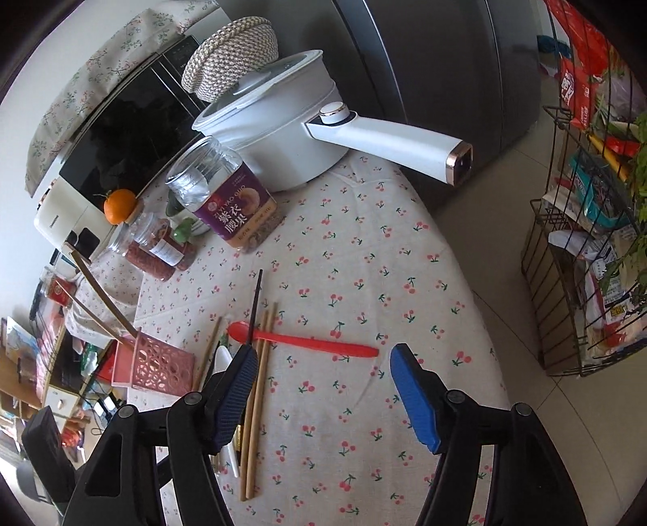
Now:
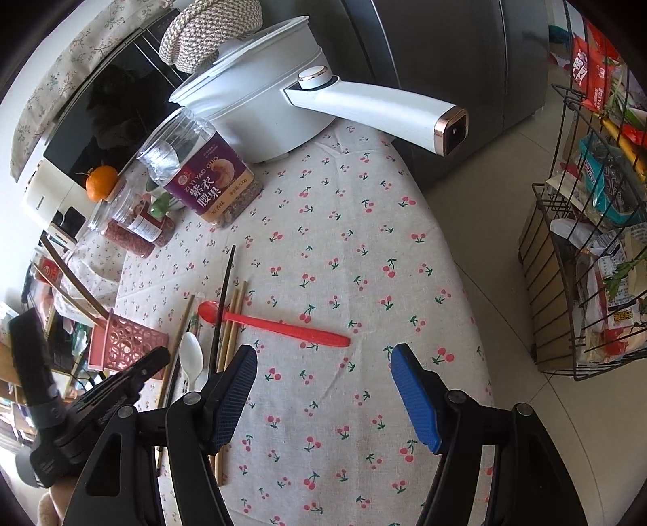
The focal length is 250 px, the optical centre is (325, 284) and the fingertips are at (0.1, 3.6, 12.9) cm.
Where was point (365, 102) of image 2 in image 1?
[383, 138]
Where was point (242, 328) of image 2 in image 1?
[273, 345]
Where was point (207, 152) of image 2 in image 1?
[235, 181]
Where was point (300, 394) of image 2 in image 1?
[334, 402]
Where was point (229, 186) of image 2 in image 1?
[255, 213]
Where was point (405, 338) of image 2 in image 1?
[428, 345]
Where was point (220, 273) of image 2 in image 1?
[248, 296]
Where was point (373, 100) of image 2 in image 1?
[390, 137]
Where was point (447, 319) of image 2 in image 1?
[463, 326]
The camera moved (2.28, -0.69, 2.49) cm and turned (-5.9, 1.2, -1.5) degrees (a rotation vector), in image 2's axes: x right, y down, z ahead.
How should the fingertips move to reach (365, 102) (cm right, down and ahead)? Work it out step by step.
Match in image 1: (383, 138)
Lens distortion: too large to triangulate
Estimated depth ~ 16.4 cm
Right of the camera ~ 3.3 cm
Down from the camera ~ -15.0 cm
From the fingertips = (right, down, depth) - fingertips = (3.3, -15.0, 16.4) - (0.1, 3.6, 12.9) = (3.2, -18.6, 3.5) cm
Between the fingers? no
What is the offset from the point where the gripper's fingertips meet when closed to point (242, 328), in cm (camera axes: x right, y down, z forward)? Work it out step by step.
Match in image 1: (273, 345)
Lens distortion: too large to triangulate
Estimated depth ~ 25.1 cm
Right of the camera ~ -8.8 cm
Down from the camera ~ 4.6 cm
From the fingertips = (right, down, depth) - fingertips = (-8.8, 4.6, 25.1) - (0.1, 3.6, 12.9) = (-8.9, 1.0, 12.2) cm
Between the fingers? no
